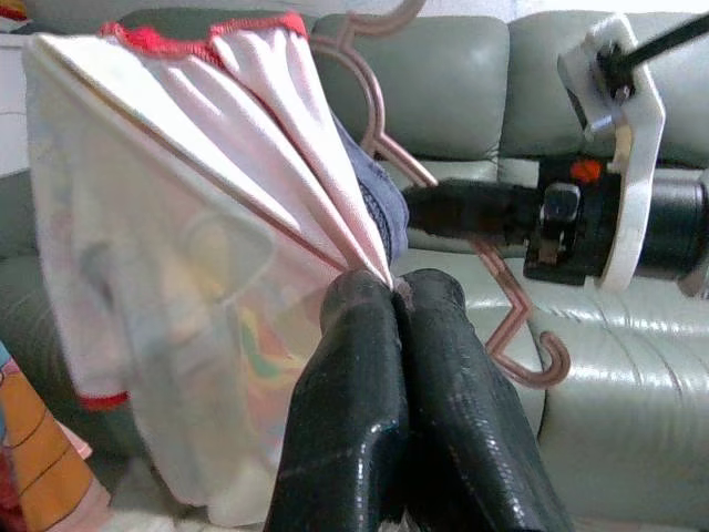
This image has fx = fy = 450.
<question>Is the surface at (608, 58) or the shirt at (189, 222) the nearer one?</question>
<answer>shirt at (189, 222)</answer>
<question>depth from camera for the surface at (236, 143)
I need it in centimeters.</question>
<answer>11.3</answer>
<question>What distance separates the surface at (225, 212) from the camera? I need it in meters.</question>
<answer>0.118</answer>
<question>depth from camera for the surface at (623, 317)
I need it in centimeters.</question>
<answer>82.0</answer>
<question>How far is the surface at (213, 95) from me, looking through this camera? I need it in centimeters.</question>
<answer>11.4</answer>
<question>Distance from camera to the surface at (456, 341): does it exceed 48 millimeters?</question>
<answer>yes</answer>
